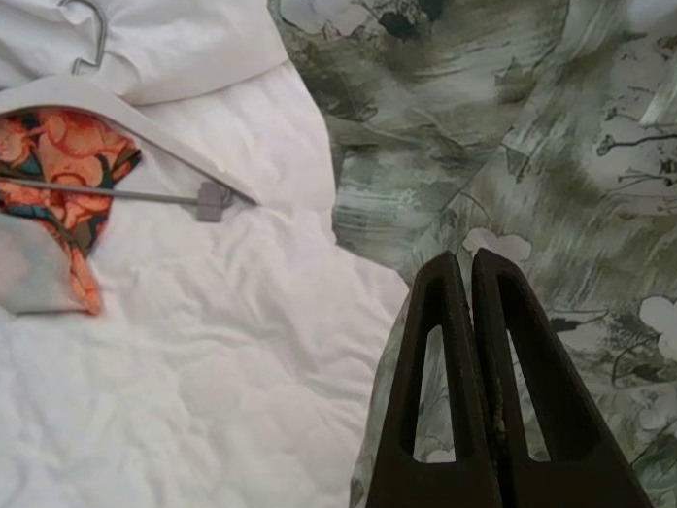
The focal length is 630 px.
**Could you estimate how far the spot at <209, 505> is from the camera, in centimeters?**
56.7 cm

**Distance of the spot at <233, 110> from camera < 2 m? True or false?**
true

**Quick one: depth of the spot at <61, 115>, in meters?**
0.785 m

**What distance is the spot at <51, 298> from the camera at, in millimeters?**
671 mm

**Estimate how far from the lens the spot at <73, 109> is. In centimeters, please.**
78.4 cm

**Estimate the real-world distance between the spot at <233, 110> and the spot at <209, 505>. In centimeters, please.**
54.4 cm

